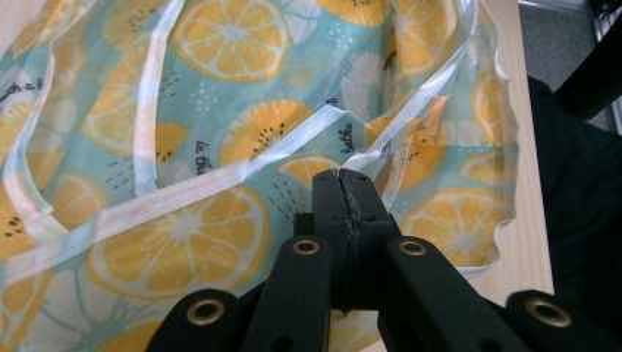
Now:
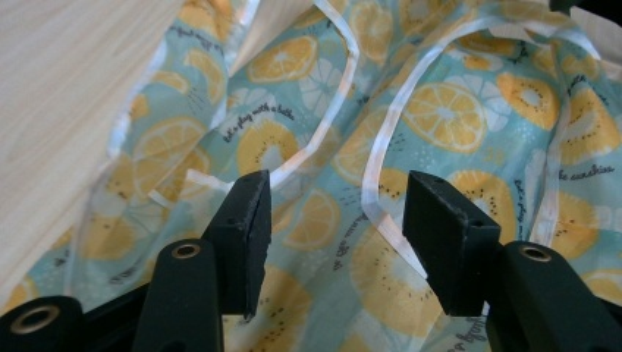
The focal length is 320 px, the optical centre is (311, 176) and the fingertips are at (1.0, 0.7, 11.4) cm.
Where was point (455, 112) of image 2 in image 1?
[247, 28]
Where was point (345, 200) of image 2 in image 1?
[113, 181]
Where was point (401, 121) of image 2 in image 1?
[170, 52]
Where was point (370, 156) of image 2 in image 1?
[138, 110]
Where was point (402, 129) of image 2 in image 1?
[175, 65]
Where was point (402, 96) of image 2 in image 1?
[170, 15]
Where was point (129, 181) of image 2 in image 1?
out of view
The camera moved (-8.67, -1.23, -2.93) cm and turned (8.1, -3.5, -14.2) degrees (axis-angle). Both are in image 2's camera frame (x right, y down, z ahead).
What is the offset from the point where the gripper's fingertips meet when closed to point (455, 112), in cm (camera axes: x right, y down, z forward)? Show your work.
In image 1: (247, 28)
Lens distortion: small
Without the rotation = (247, 28) rotated by (-8.1, 3.5, 14.2) degrees = (300, 72)
Shift in x = 300 − 455 = -155 px
Pixels from centre = 300 − 311 = -11 px
Depth = (focal length × move right − pixels from centre × move ahead) / shift = (320 × (-8.67) − (-11) × (-2.93)) / (-155) = (-2774.4 − 32.23) / (-155) = -2806.63 / (-155) = 18.1 cm
Right of the camera = (x − centre x) × depth / focal length = (455 − 311) × 18.1 / 320 = 8.1 cm
Down from the camera = (y − centre y) × depth / focal length = (112 − 176) × 18.1 / 320 = -3.6 cm
Offset = (right, down, depth) − fingertips = (8.1, -3.6, 18.1) − (1.0, 0.7, 11.4) = (7.1, -4.3, 6.7) cm
Between the fingers? no
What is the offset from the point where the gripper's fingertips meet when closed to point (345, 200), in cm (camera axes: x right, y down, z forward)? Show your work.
In image 1: (113, 181)
Lens distortion: small
Without the rotation = (113, 181) rotated by (-8.1, 3.5, 14.2) degrees = (138, 180)
Shift in x = 138 − 345 = -207 px
Pixels from centre = 138 − 311 = -173 px
Depth = (focal length × move right − pixels from centre × move ahead) / shift = (320 × (-8.67) − (-173) × (-2.93)) / (-207) = (-2774.4 − 506.89) / (-207) = -3281.29 / (-207) = 15.9 cm
Right of the camera = (x − centre x) × depth / focal length = (345 − 311) × 15.9 / 320 = 1.7 cm
Down from the camera = (y − centre y) × depth / focal length = (200 − 176) × 15.9 / 320 = 1.2 cm
Offset = (right, down, depth) − fingertips = (1.7, 1.2, 15.9) − (1.0, 0.7, 11.4) = (0.7, 0.5, 4.5) cm
Between the fingers? no
